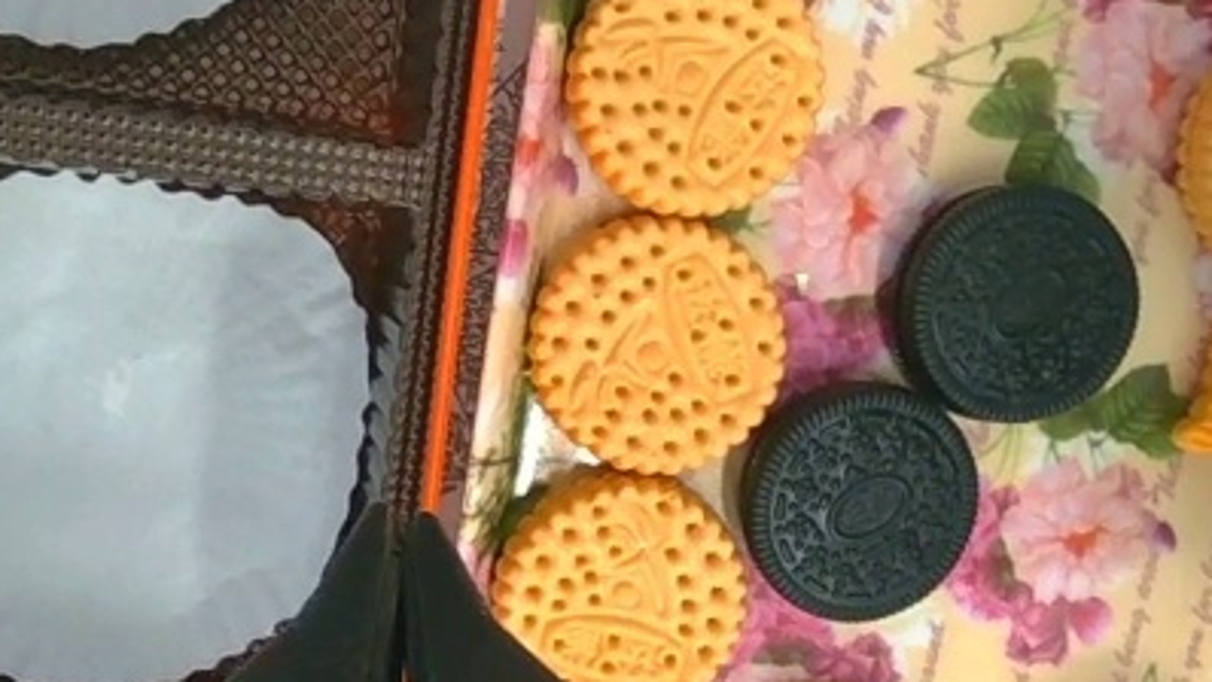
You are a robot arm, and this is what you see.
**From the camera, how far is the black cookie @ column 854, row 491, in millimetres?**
around 246 mm

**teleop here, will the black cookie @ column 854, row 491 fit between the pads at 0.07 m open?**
yes

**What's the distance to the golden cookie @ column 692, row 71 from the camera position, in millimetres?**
around 234 mm

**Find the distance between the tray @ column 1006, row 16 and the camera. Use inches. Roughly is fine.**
around 10 in

